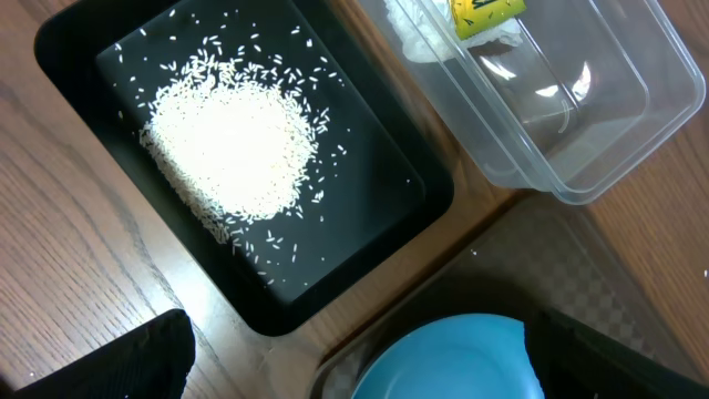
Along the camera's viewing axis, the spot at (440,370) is 31 cm out.
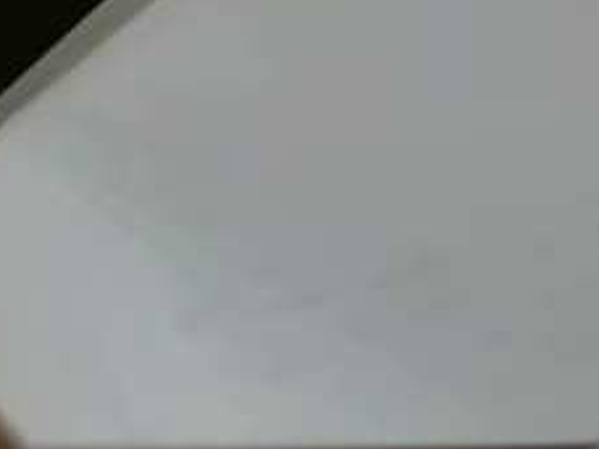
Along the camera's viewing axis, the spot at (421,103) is 43 cm out.
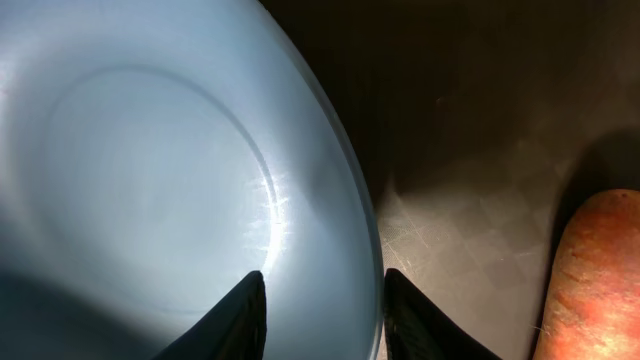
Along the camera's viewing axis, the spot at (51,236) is 15 cm out.
